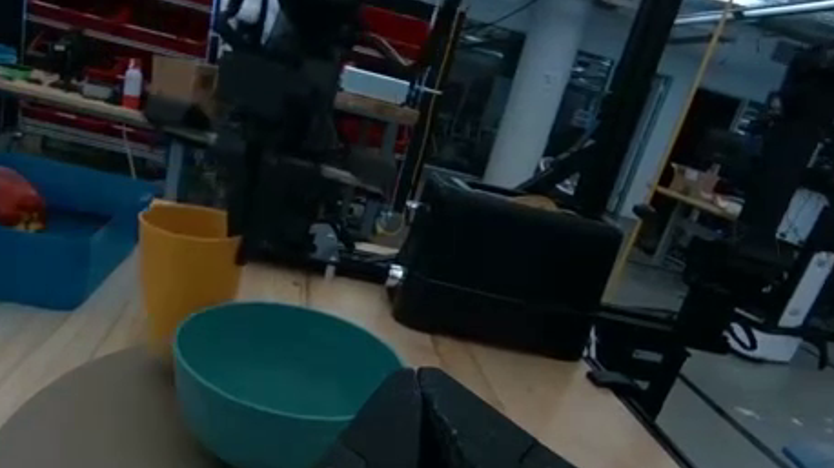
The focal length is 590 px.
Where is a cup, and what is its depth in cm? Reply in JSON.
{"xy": [190, 272], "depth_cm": 39.9}
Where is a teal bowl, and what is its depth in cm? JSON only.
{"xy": [283, 366], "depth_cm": 44.1}
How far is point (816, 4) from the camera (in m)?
4.31
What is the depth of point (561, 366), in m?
0.67
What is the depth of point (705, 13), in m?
4.62
